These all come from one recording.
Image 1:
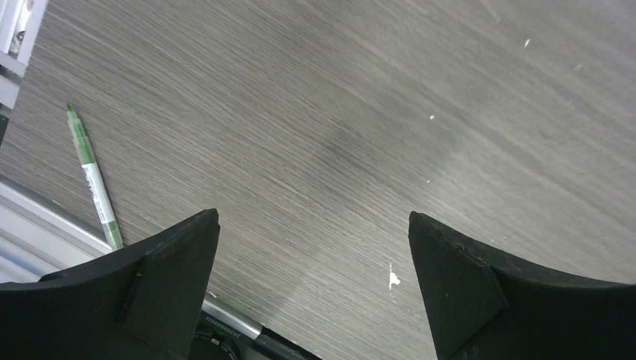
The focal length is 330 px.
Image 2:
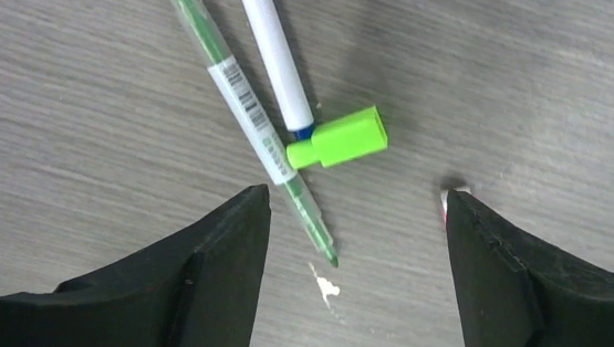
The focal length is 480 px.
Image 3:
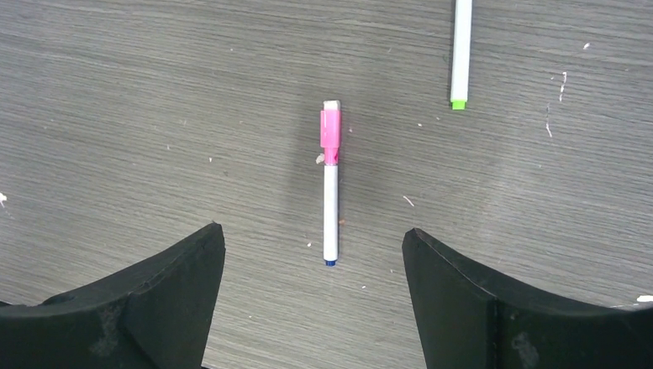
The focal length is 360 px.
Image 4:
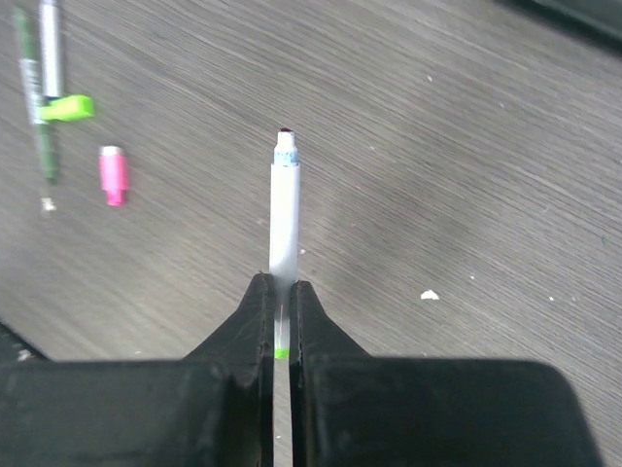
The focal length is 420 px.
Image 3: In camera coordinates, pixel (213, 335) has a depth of 28.8 cm.
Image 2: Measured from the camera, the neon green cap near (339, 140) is 16.5 cm away.
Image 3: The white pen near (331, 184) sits 24.4 cm from the camera.
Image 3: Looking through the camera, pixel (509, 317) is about 6.8 cm away.
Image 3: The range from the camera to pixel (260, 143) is 25.7 cm.
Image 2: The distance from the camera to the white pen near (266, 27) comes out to 15.5 cm.
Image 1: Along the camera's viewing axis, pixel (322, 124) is 23.0 cm out.
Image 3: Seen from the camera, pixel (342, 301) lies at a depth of 26.5 cm.
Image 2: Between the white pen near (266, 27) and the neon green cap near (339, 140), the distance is 4.5 cm.
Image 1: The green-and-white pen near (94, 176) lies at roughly 25.0 cm from the camera.
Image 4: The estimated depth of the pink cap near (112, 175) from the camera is 28.3 cm.
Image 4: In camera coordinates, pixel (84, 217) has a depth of 29.9 cm.
